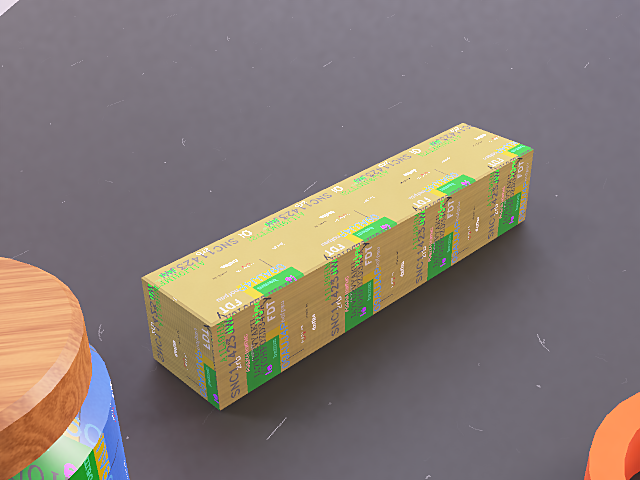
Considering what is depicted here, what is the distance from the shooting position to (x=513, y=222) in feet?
1.345

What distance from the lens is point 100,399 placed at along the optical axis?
180 millimetres

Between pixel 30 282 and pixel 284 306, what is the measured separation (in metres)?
0.138

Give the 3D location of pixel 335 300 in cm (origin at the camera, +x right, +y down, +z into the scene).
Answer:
(0.6, 2.3, 33.3)

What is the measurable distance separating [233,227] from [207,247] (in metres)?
0.088

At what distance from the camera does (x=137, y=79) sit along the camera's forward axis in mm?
581

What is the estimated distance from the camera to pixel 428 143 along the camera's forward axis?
402 mm

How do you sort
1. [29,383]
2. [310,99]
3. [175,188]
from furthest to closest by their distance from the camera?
[310,99], [175,188], [29,383]

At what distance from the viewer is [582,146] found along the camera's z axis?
485 mm

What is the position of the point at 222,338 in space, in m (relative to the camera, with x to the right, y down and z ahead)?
(-0.033, 0.033, 0.296)

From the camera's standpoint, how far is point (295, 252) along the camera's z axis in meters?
0.326

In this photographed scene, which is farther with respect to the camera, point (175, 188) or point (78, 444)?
point (175, 188)

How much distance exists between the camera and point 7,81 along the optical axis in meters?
0.582

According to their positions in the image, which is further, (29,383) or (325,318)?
(325,318)

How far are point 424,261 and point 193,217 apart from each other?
0.402ft

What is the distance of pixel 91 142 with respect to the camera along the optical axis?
1.640ft

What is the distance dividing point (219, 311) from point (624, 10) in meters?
0.520

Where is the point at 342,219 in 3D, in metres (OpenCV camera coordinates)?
(0.009, -0.008, 0.346)

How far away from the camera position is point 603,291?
1.207 feet

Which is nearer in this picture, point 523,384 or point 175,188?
point 523,384

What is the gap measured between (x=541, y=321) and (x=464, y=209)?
5.8cm

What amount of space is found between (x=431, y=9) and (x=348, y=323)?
0.422m

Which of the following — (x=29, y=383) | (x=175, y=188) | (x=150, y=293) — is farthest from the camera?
(x=175, y=188)
